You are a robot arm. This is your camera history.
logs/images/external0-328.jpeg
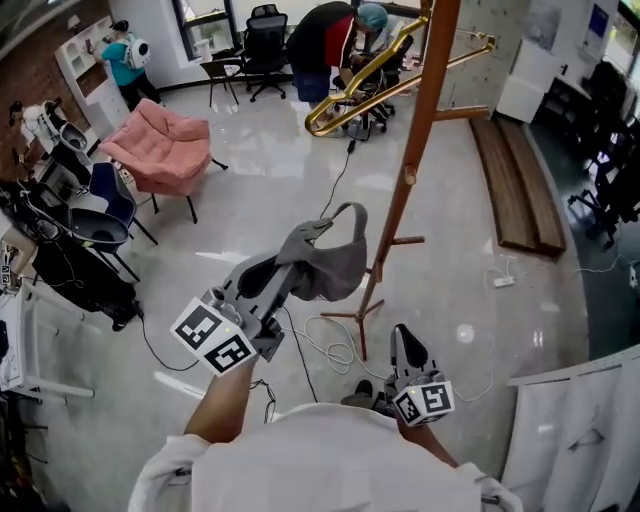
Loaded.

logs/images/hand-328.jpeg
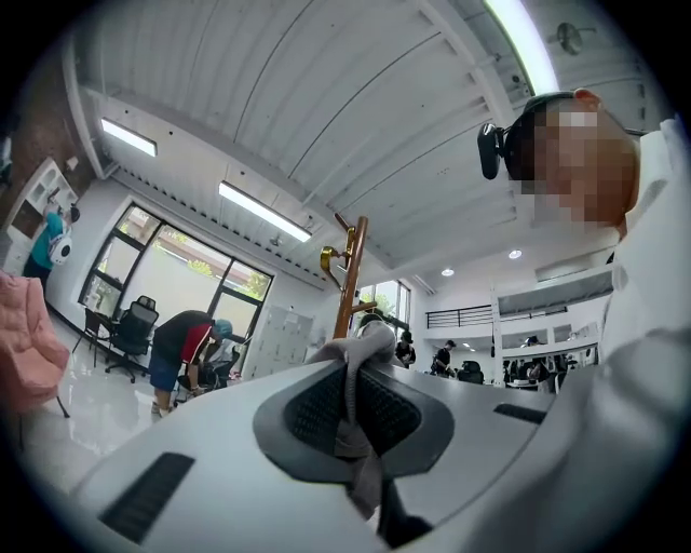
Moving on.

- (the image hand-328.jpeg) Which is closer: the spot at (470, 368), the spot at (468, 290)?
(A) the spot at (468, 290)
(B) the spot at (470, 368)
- (B)
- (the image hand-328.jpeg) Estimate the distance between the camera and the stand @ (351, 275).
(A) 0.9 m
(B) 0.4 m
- (B)
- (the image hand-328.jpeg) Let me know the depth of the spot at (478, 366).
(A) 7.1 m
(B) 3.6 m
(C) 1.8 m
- (C)
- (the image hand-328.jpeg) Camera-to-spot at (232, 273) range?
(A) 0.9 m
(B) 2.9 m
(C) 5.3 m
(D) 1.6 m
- (B)
